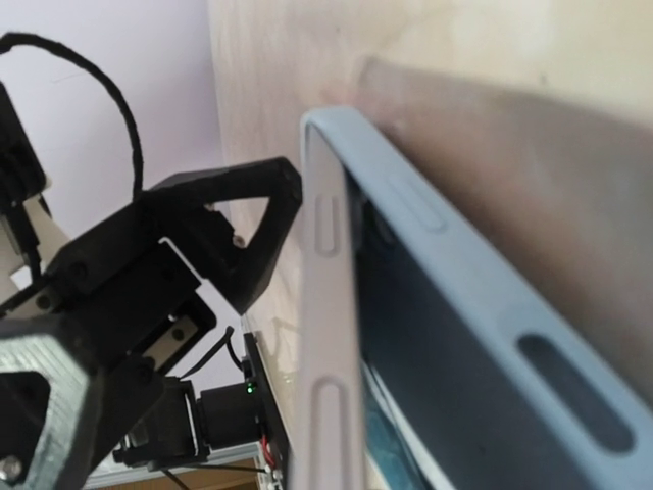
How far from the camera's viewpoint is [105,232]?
0.655 ft

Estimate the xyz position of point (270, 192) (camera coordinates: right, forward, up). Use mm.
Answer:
(-18, 183, 19)

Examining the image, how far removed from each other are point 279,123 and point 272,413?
305mm

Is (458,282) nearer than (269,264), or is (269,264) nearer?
(458,282)

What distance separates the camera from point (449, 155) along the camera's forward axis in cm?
9.9

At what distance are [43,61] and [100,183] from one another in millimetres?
156

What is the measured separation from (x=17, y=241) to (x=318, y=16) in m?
0.142

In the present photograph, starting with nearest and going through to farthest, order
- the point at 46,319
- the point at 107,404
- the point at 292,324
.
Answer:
the point at 46,319, the point at 107,404, the point at 292,324

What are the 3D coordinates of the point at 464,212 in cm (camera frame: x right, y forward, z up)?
(2.7, 9.7, 0.6)

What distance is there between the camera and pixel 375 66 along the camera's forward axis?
12.6cm

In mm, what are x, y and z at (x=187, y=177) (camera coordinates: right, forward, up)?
(-54, 205, 27)

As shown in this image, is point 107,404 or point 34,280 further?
point 34,280

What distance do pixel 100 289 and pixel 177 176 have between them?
0.188 ft

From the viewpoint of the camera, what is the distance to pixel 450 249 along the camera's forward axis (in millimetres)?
74

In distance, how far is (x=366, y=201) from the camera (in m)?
0.097

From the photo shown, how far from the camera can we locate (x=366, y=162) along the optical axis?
9.7 cm

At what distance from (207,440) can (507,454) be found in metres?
0.463

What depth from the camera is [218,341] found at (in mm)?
698

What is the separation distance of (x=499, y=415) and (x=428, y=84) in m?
0.065

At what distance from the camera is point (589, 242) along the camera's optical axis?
66 millimetres

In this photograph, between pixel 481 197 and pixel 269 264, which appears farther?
pixel 269 264

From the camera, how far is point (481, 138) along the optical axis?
87 mm

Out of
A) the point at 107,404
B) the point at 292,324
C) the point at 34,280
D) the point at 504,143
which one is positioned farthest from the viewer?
the point at 292,324
